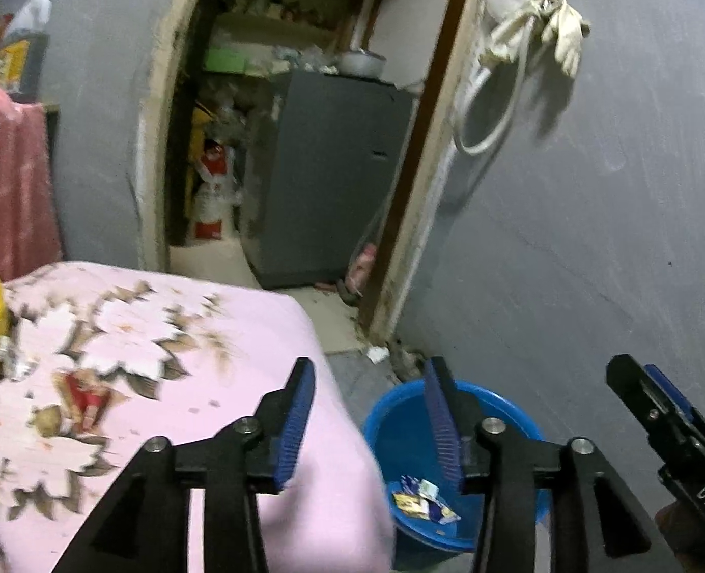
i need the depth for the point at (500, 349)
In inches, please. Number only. 30.0
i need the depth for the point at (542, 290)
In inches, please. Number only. 25.4
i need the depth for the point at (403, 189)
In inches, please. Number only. 35.3
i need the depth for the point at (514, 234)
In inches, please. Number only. 28.0
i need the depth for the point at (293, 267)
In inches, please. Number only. 49.0
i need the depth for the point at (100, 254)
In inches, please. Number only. 21.3
